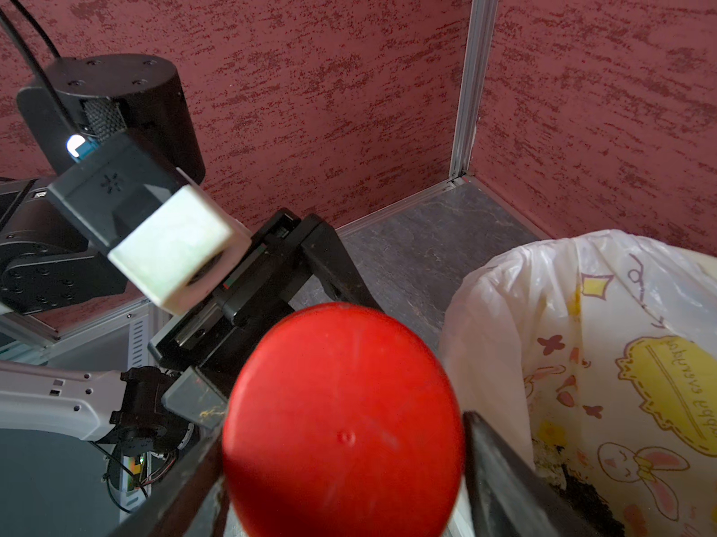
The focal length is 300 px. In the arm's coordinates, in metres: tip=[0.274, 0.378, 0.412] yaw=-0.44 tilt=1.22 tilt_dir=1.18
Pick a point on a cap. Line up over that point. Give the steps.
Cap: at (342, 432)
Spot straight below the gripper: (348, 434)
Offset right in the picture ≈ 0.001 m
Offset up in the picture ≈ -0.005 m
Picture right, in the arm's axes = (cos(yaw), sin(yaw)) = (cos(-0.44), sin(-0.44)) = (0.905, -0.426)
Picture up, in the arm's axes = (-sin(yaw), cos(yaw)) = (0.426, 0.905)
Move = offset right · picture right + offset up · picture up = 0.001 · (0.905, -0.426) + (-0.005) · (0.426, 0.905) = (-0.001, -0.005) m
Target = tip + move = (0.274, 0.378) + (-0.001, -0.005) = (0.273, 0.373) m
Length of the move = √((-0.001)² + (-0.005)²) = 0.005 m
Already lined up (within 0.02 m)? 0.005 < 0.02, so yes
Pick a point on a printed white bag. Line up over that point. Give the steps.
Printed white bag: at (621, 372)
Spot straight below the gripper: (348, 434)
Offset right in the picture ≈ 0.209 m
Offset up in the picture ≈ 0.085 m
Picture right, in the arm's axes = (cos(yaw), sin(yaw)) = (cos(-0.44), sin(-0.44)) = (0.905, -0.426)
Picture up, in the arm's axes = (-sin(yaw), cos(yaw)) = (0.426, 0.905)
Move = offset right · picture right + offset up · picture up = 0.209 · (0.905, -0.426) + 0.085 · (0.426, 0.905) = (0.225, -0.012) m
Target = tip + move = (0.274, 0.378) + (0.225, -0.012) = (0.499, 0.366) m
Length of the move = √(0.225² + (-0.012)²) = 0.225 m
Already lined up (within 0.02 m)? 0.225 ≥ 0.02, so no
